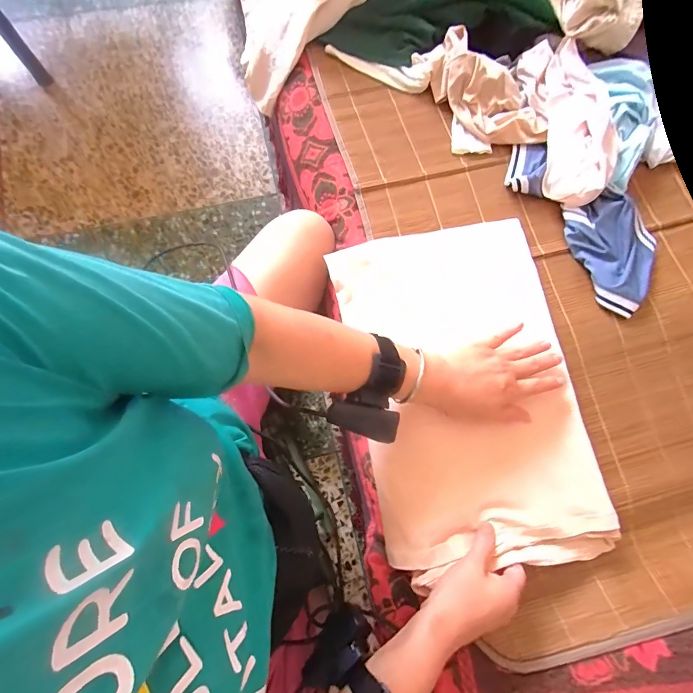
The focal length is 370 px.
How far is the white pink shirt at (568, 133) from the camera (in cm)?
53.5
